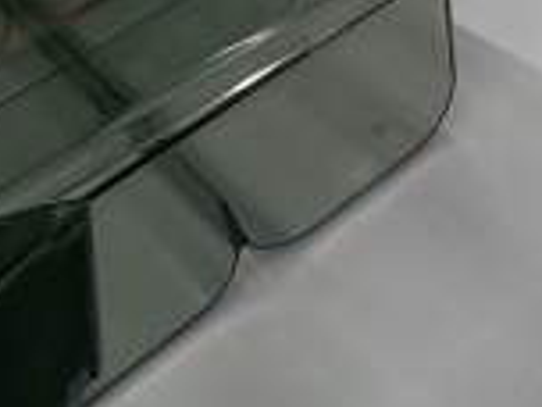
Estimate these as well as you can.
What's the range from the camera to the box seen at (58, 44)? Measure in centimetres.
23.2 cm.
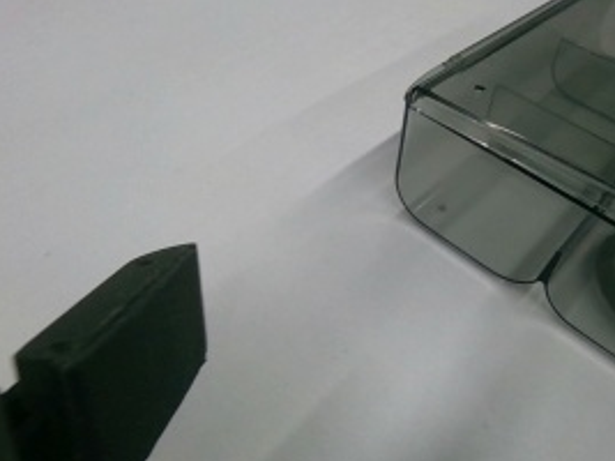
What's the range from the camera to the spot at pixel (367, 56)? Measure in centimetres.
25.6 cm.
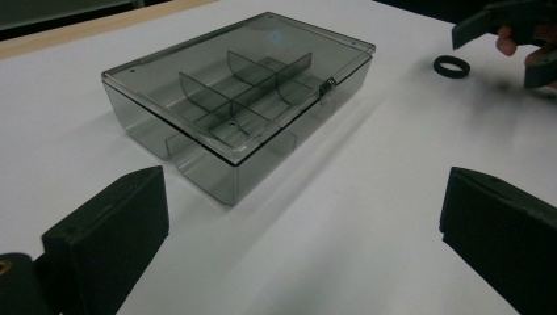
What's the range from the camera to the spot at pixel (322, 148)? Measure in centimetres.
23.3 cm.
